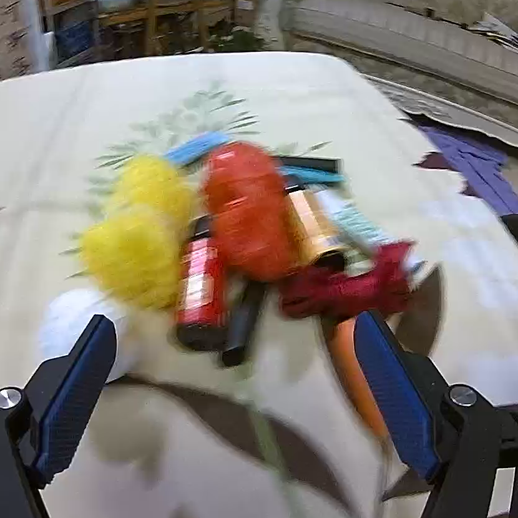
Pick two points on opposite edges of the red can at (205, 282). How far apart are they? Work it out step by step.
Actual span ≈ 2.0 cm
Edge pixels: (181, 281), (224, 284)
Span in pixels = √((224 − 181)² + (284 − 281)²) = 43 px
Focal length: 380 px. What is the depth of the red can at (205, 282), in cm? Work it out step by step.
Distance from the camera = focal length × actual span / span in pixels = 380 × 2.0 / 43 = 17.7 cm
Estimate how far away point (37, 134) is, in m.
0.304
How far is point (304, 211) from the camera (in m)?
0.211
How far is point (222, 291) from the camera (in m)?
0.174
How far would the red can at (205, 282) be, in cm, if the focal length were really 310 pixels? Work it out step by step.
Distance from the camera = focal length × actual span / span in pixels = 310 × 2.0 / 43 = 14.4 cm
